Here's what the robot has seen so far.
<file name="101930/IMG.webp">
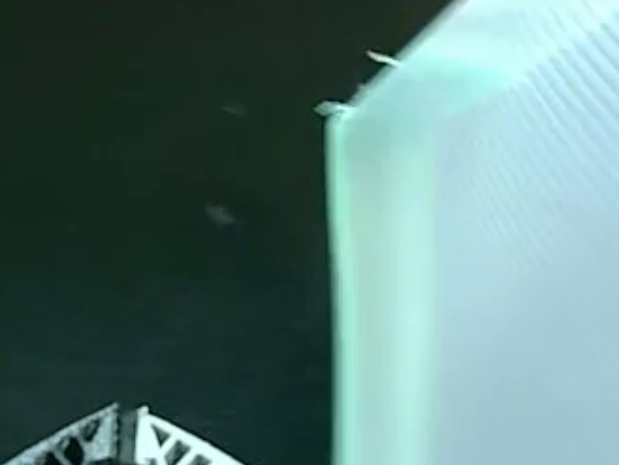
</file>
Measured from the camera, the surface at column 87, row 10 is thirty-one centimetres away.
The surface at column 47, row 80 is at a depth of twenty-nine centimetres.
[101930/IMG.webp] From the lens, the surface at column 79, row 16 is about thirty-one centimetres away.
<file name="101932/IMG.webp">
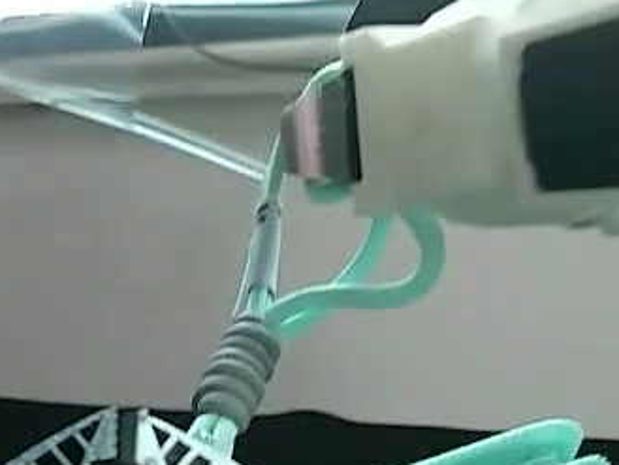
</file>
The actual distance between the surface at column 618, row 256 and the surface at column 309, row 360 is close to twenty-two centimetres.
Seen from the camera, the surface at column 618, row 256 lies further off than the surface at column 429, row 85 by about forty-two centimetres.
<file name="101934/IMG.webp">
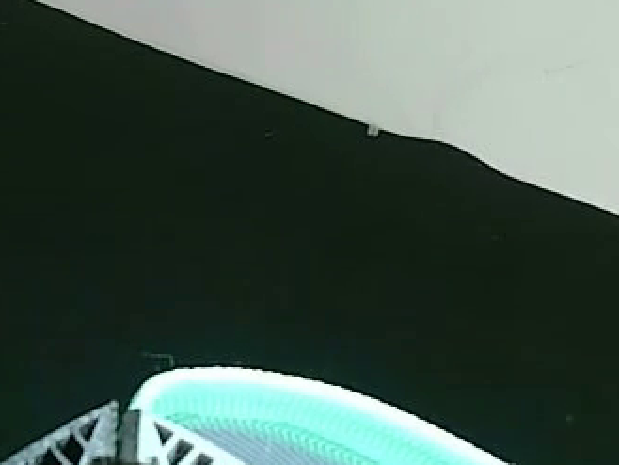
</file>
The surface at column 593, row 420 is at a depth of forty-two centimetres.
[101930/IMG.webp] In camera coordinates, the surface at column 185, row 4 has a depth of thirty-one centimetres.
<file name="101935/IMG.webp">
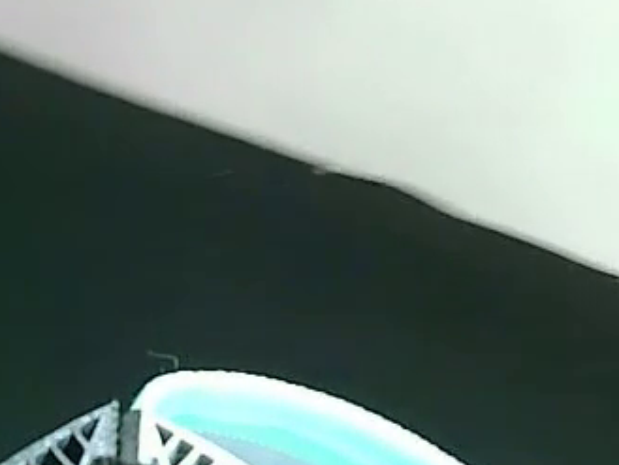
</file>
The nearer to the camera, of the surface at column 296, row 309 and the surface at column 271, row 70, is the surface at column 296, row 309.
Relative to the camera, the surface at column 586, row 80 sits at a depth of fifty-four centimetres.
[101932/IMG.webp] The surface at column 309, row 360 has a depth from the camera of sixty-six centimetres.
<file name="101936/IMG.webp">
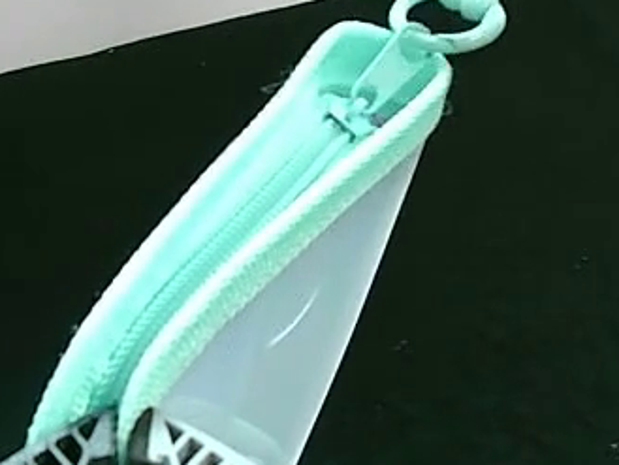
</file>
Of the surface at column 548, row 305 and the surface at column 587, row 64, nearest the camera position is the surface at column 548, row 305.
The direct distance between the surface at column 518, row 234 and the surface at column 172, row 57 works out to twenty-three centimetres.
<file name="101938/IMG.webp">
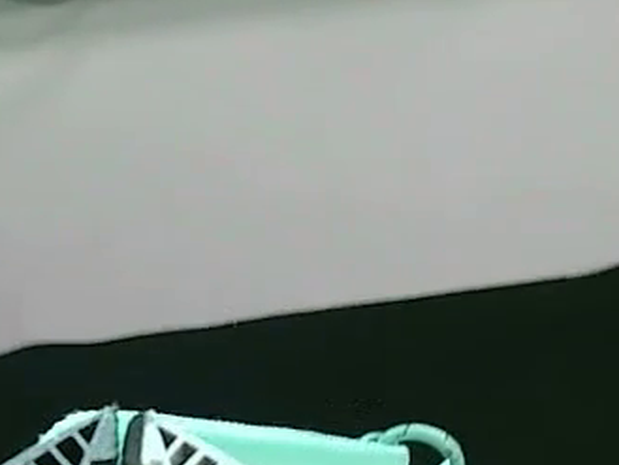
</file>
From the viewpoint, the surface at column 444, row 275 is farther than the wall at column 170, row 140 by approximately eleven centimetres.
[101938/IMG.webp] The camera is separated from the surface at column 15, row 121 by fifty-one centimetres.
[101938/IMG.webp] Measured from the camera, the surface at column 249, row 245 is fifty-nine centimetres away.
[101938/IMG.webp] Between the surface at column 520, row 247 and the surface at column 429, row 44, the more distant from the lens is the surface at column 520, row 247.
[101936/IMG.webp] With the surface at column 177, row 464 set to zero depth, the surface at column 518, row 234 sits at twenty-seven centimetres.
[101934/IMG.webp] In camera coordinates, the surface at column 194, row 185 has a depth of forty-seven centimetres.
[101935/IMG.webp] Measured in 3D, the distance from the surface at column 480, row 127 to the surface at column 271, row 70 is fifteen centimetres.
